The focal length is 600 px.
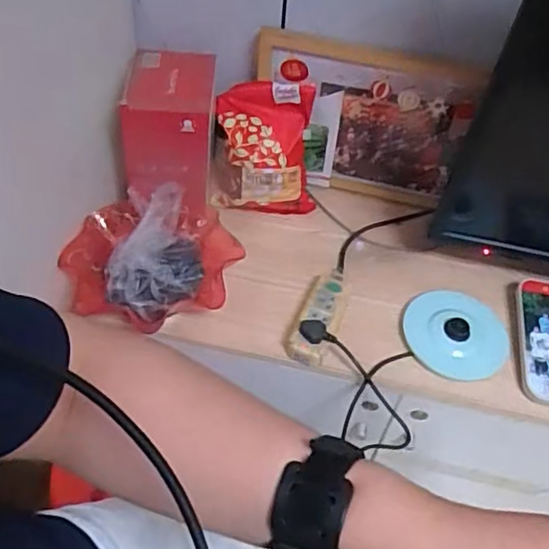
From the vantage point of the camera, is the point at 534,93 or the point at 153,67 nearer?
the point at 153,67

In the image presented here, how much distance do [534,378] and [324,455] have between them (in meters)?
0.652

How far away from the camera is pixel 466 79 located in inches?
33.62

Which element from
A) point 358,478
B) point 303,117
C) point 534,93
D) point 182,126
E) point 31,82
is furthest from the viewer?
point 534,93

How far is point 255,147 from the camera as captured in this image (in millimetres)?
982

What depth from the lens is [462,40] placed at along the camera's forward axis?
0.968m

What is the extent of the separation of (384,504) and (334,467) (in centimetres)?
2.9

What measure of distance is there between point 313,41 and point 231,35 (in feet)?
1.015

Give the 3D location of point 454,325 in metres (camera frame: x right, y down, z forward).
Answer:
(0.265, 0.074, 0.897)

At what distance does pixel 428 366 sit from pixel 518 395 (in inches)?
5.03

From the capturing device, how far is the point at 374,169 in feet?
3.448

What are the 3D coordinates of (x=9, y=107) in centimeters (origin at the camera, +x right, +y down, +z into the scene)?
(-28.9, -18.3, 64.5)

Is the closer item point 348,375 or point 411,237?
point 348,375

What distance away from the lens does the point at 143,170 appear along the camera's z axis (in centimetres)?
93.3

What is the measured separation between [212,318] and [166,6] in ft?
2.035

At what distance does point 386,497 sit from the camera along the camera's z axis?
0.996ft

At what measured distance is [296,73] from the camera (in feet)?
3.069

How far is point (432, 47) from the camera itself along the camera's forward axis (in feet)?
3.298

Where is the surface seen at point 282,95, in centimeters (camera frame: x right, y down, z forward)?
(1.2, -28.9, 95.3)

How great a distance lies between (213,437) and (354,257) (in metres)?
0.714

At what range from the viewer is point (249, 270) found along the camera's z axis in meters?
0.982

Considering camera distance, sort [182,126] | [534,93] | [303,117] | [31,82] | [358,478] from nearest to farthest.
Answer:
[358,478] → [31,82] → [182,126] → [303,117] → [534,93]

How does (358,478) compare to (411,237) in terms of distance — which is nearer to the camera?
(358,478)
